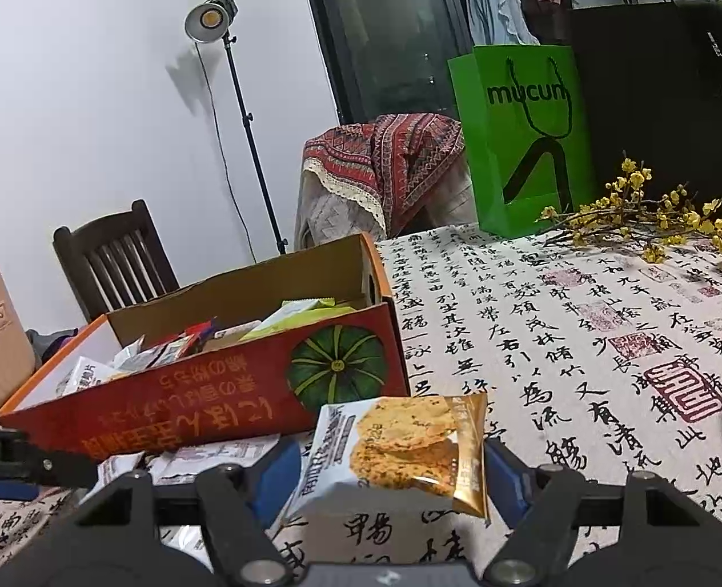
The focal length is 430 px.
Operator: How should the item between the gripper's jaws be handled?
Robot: Squeeze it lightly, so the food inside doesn't get crushed.
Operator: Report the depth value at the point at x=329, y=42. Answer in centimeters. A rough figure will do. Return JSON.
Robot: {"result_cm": 177}
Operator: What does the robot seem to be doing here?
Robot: Picking up or moving packaged snacks
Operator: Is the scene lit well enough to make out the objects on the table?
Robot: Yes, the light is bright enough to see the objects on the table clearly.
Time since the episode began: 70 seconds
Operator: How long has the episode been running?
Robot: 70 seconds
